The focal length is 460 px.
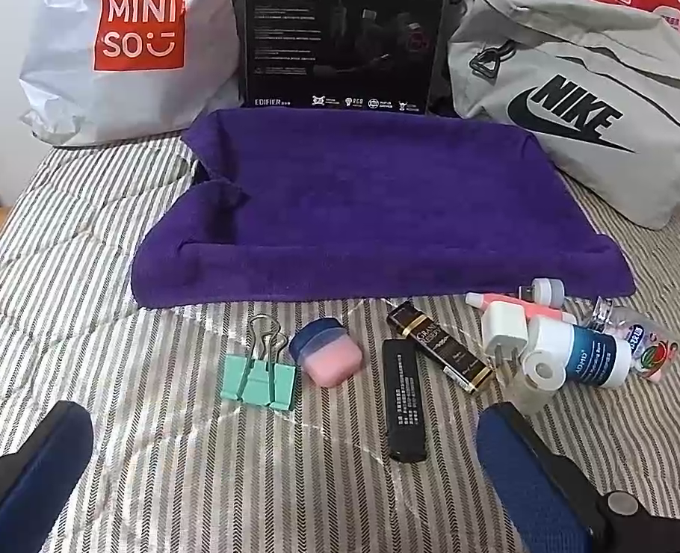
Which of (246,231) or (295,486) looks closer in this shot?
(295,486)

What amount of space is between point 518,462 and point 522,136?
428 millimetres

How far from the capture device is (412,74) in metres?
0.475

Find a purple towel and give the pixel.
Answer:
[368,204]

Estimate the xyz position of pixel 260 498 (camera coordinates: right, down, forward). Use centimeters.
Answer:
(-3.9, 11.5, 21.5)

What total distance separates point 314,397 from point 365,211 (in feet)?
0.567

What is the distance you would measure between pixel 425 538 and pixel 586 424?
13.3 cm

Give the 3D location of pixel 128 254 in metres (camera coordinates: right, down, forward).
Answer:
(-0.163, -0.017, 0.330)

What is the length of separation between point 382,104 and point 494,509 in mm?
429

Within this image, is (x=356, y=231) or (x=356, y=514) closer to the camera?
(x=356, y=514)

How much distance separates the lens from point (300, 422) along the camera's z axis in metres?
0.250

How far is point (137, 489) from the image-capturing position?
208 millimetres

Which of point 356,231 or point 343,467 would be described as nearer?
point 343,467

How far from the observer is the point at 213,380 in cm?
26.3

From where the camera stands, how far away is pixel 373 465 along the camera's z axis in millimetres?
235

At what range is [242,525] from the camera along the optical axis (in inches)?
7.99

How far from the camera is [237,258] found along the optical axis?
0.288 metres

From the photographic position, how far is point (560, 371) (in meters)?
0.253
